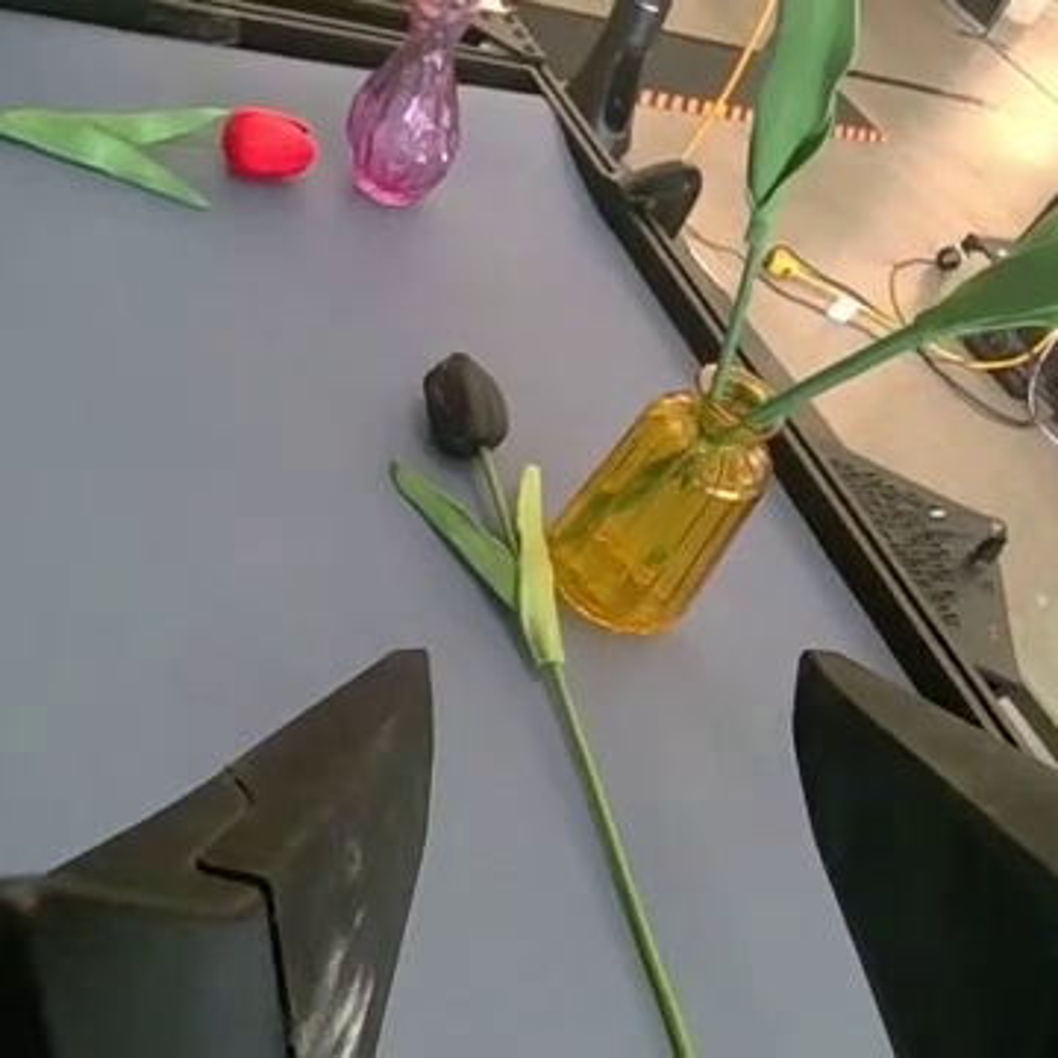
Input: Suppose the red tulip @ (x=265, y=133) is pushed on its left side, camera view. Does it slide toward the yellow vase @ (x=645, y=530)?
Output: yes
Input: Sorting the black tulip @ (x=468, y=421) and the pink vase @ (x=404, y=113) by pixel row counted from the top, largest first, which ends up first in the list: the pink vase @ (x=404, y=113) or the black tulip @ (x=468, y=421)?
Output: the black tulip
Input: If a person looks straight into the lens, is the black tulip @ (x=468, y=421) on their left side relative to the yellow vase @ (x=645, y=530)?
Output: no
